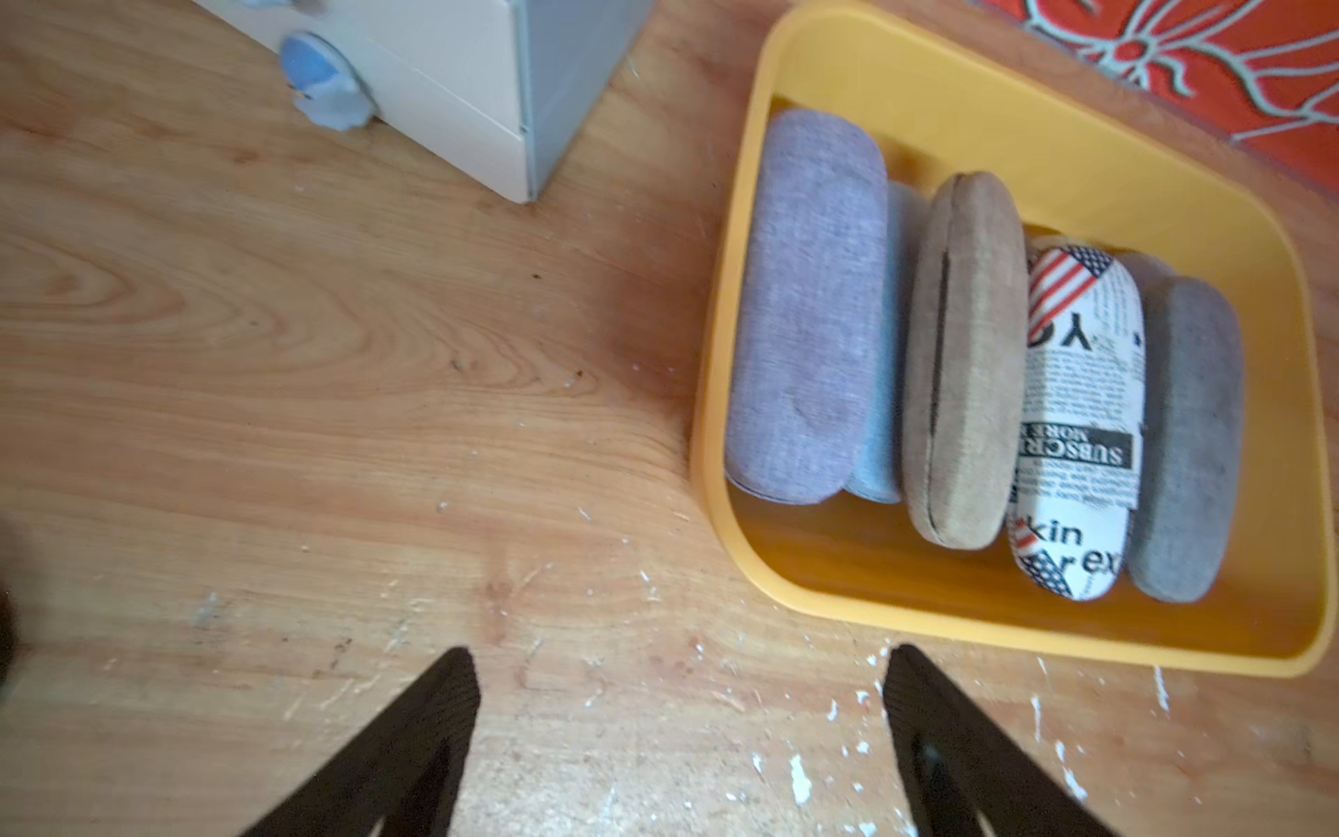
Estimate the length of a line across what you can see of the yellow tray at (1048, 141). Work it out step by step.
Actual size ~ 24.9 cm
Opposite edges: (993, 643), (1080, 106)
Size in pixels = sqrt((1080 - 993)**2 + (643 - 106)**2) = 544 px
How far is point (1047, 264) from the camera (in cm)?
23.5
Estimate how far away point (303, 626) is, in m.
0.18
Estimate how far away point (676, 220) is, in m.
0.25
